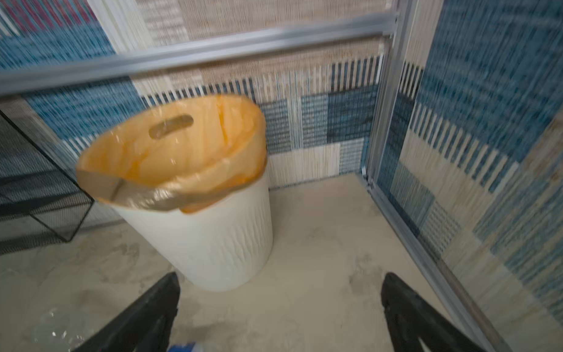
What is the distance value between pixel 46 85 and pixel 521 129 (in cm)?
75.2

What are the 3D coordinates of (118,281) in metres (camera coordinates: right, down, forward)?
(-0.374, 0.226, 0.473)

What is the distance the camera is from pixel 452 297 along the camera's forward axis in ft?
1.374

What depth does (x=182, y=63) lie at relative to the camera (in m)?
0.388

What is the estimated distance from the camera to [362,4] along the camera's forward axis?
399 millimetres

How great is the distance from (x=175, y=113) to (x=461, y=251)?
616mm

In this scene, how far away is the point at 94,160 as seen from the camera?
30.1cm

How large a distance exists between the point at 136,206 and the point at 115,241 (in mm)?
469

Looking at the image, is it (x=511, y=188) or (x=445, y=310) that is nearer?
(x=511, y=188)

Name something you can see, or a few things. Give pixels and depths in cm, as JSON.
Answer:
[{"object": "bin", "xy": [207, 239], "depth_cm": 30.4}]

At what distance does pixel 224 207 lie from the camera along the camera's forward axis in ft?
0.933

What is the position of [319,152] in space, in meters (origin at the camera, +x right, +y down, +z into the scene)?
(0.110, -0.065, 0.600)

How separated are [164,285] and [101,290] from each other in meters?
0.555

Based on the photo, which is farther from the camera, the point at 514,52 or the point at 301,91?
the point at 301,91

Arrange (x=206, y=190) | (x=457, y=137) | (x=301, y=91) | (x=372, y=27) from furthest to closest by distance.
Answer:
(x=301, y=91), (x=372, y=27), (x=457, y=137), (x=206, y=190)

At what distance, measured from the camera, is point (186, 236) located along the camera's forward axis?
28.8 centimetres

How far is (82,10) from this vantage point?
0.342 meters

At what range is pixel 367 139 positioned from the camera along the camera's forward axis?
0.601m
